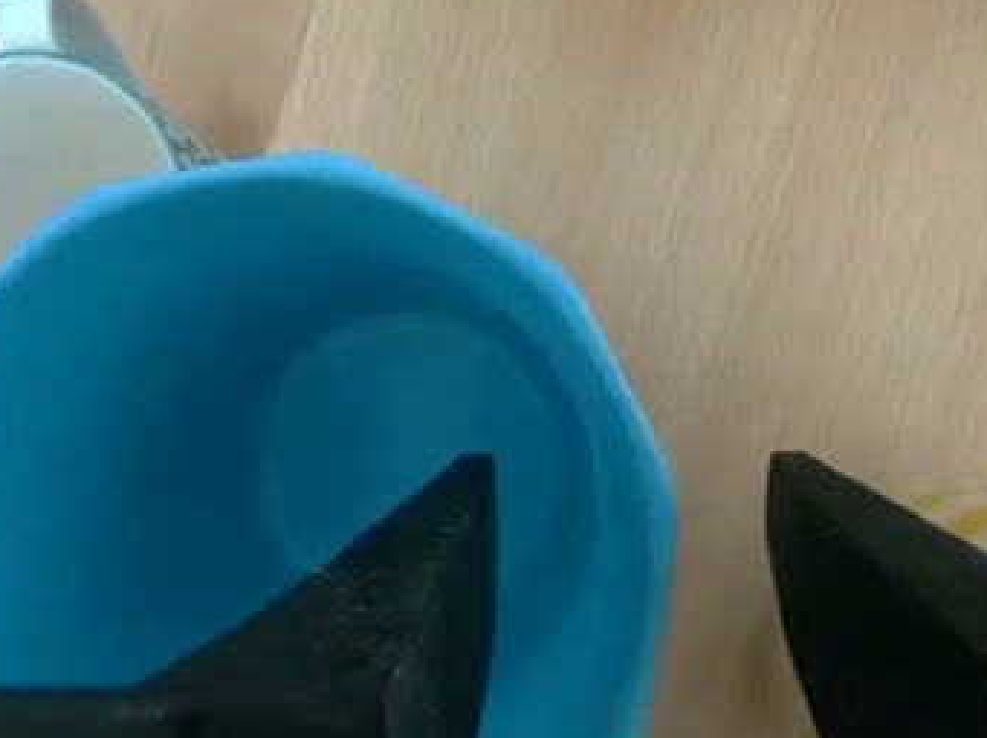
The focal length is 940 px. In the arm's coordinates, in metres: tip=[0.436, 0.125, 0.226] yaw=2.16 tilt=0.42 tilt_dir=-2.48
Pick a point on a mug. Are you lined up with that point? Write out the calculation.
Mug: at (36, 128)
Spot straight below the gripper: (617, 447)
Gap right in the image: about -0.147 m
Gap up in the image: about 0.078 m
Image right, in the arm's axes = (cos(yaw), sin(yaw)) = (cos(2.16), sin(2.16)) = (-0.556, 0.831)
Image up, in the arm's axes = (-sin(yaw), cos(yaw)) = (-0.831, -0.556)
Move = gap right * image right + gap up * image up = -0.147 * (-0.556, 0.831) + 0.078 * (-0.831, -0.556) = (0.017, -0.166) m
Goal = tip + move = (0.436, 0.125) + (0.017, -0.166) = (0.453, -0.041) m
Length of the move = sqrt(0.017^2 + (-0.166)^2) = 0.167 m
Lined up (within 0.02 m)? 0.167 >= 0.02, so no
